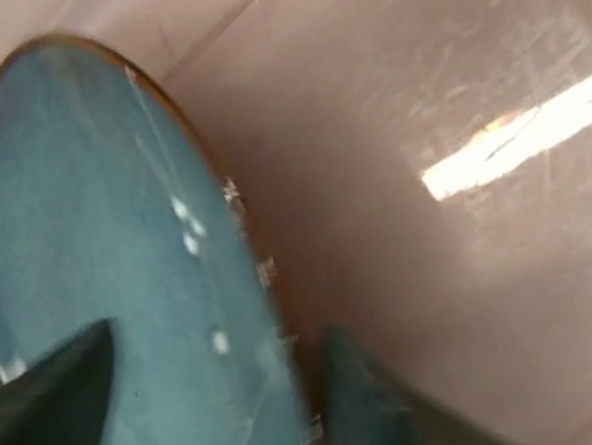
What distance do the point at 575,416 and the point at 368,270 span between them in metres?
0.078

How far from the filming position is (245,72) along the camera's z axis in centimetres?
24.5

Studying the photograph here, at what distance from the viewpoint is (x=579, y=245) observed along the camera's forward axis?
0.203 m

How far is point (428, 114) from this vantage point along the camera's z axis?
0.219m

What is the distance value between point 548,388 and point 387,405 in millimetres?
129

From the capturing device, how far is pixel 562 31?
0.203m

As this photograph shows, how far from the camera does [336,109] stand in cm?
23.1

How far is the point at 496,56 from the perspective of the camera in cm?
21.1

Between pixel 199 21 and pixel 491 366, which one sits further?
pixel 199 21

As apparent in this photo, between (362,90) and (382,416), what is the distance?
0.152 meters

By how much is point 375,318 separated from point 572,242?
66 mm

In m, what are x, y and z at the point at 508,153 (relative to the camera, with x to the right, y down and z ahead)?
(0.064, -0.021, 0.210)

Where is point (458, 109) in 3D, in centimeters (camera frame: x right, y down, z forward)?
(5.1, -3.5, 21.5)

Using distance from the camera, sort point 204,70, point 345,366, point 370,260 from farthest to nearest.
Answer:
point 204,70 → point 370,260 → point 345,366

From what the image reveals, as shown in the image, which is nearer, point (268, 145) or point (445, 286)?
point (445, 286)

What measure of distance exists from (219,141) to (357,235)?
0.208ft

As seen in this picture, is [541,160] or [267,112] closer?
[541,160]

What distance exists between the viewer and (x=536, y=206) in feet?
0.680

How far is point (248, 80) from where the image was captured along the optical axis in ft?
0.802

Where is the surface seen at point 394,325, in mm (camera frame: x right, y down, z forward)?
(33, 35, 225)

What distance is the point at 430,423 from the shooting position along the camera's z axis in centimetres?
9.1

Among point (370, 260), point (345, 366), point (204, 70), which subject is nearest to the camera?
point (345, 366)

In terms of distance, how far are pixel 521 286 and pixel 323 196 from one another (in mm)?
71
